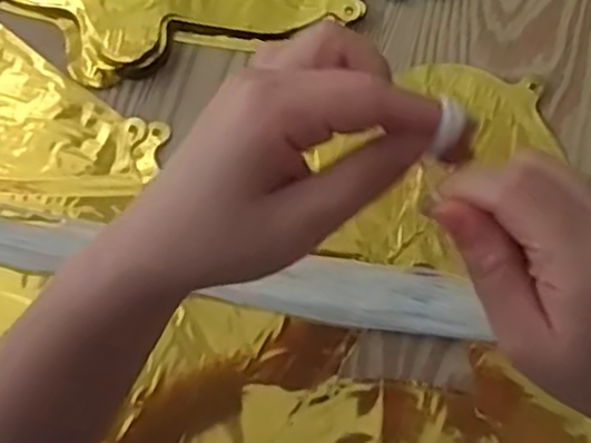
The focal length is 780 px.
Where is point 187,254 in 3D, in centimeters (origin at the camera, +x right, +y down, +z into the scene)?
(-3.3, 1.1, 25.7)

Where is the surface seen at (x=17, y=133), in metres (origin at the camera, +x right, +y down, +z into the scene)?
(-0.162, -0.053, 0.487)

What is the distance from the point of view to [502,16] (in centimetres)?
48.6

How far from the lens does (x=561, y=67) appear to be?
472 mm

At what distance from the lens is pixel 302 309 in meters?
0.438

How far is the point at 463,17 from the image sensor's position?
487 mm

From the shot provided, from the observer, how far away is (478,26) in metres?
0.485

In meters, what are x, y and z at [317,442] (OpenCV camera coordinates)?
(0.014, 0.119, 0.423)

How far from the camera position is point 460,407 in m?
0.421

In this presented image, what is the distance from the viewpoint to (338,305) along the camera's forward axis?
0.438m

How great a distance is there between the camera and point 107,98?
1.622 feet

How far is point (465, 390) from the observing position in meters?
0.423
